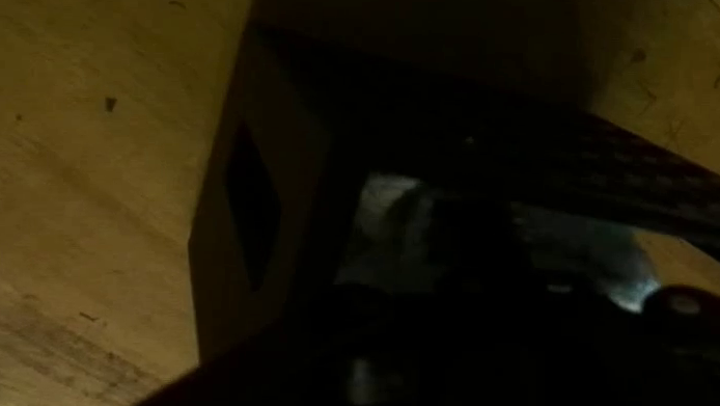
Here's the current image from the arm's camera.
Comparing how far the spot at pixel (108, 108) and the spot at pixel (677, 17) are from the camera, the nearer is the spot at pixel (108, 108).
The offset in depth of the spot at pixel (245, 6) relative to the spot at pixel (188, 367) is -45 mm.
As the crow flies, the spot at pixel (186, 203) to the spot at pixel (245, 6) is 69 mm.
